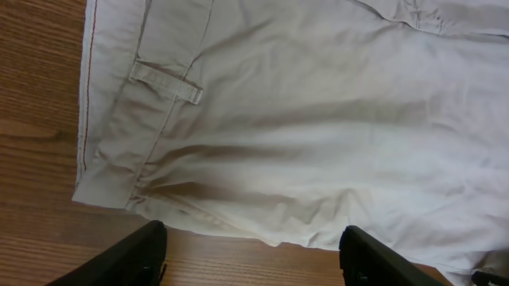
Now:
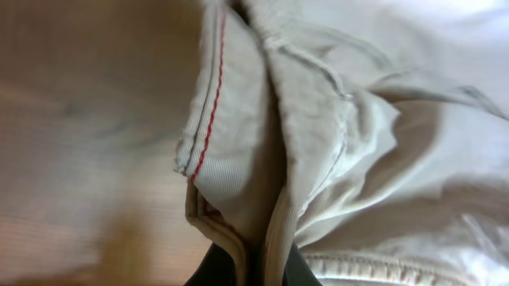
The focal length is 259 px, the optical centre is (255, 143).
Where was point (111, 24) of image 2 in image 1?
[77, 47]
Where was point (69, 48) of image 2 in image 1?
[47, 76]
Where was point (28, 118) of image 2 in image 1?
[28, 144]
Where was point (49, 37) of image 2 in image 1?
[29, 69]
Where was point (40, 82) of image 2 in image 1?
[31, 110]
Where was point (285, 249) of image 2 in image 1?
on the gripper
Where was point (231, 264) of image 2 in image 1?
on the gripper
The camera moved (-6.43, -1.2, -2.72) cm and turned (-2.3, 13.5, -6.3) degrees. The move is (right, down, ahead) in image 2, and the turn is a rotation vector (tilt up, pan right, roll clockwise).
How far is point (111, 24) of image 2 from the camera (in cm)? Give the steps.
In image 1: (77, 47)
Lens distortion: small
With the camera's turn undone = (77, 47) rotated by (2.3, -13.5, 6.3) degrees = (-21, -16)
Shift in x = -21 - 111 = -132 px
Pixels from centre = -21 - 255 = -276 px
Depth = (focal length * move right - pixels from centre * move ahead) / shift = (259 * (-6.43) - (-276) * (-2.72)) / (-132) = (-1665.37 - 750.72) / (-132) = -2416.09 / (-132) = 18.3 cm
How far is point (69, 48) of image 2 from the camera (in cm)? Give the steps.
In image 1: (47, 76)
Lens distortion: small
With the camera's turn undone = (47, 76) rotated by (2.3, -13.5, 6.3) degrees = (-71, 12)
Shift in x = -71 - 69 = -140 px
Pixels from centre = -71 - 255 = -326 px
Depth = (focal length * move right - pixels from centre * move ahead) / shift = (259 * (-6.43) - (-326) * (-2.72)) / (-140) = (-1665.37 - 886.72) / (-140) = -2552.09 / (-140) = 18.2 cm
